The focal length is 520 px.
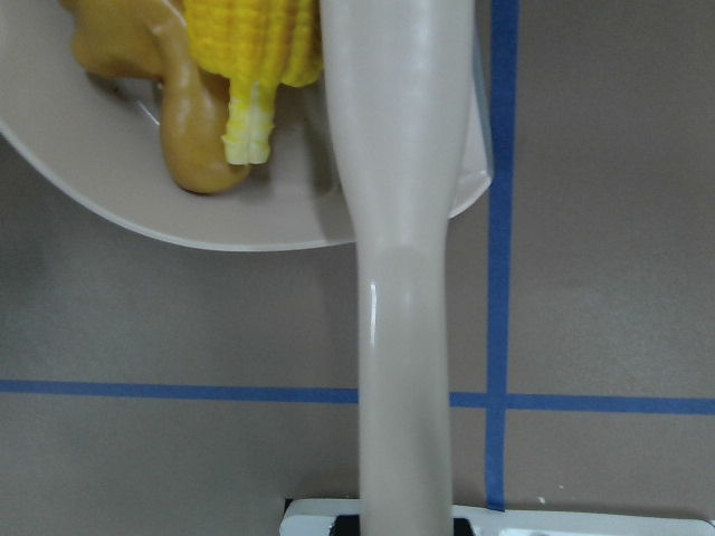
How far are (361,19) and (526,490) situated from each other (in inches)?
10.81

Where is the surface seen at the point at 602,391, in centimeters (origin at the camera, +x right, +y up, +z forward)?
(12.2, -6.3, 25.9)

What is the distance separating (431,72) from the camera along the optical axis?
0.115 m

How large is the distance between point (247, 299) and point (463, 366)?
0.117m

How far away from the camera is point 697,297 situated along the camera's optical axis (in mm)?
229

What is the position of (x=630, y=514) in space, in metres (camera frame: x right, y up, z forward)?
(0.153, -0.140, 0.290)

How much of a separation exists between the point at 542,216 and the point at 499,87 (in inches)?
2.29

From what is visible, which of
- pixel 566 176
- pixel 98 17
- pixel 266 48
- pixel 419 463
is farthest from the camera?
pixel 566 176

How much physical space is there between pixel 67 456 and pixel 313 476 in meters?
0.172

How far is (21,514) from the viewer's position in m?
0.388

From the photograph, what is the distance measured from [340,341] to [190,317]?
8.3cm

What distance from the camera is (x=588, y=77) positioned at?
19.8 centimetres

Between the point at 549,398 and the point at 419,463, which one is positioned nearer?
the point at 419,463

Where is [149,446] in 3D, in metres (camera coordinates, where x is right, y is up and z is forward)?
(-0.134, -0.115, 0.330)

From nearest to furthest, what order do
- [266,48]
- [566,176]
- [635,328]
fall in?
[266,48] → [566,176] → [635,328]

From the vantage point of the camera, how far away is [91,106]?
8.51 inches

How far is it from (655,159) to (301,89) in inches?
5.74

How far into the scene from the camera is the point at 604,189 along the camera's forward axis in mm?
215

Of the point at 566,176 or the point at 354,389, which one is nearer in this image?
the point at 566,176

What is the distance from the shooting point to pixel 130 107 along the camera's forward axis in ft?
0.740

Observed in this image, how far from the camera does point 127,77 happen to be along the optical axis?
8.10 inches

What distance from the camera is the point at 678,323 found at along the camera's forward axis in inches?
9.30

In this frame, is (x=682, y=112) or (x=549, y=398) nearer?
(x=682, y=112)
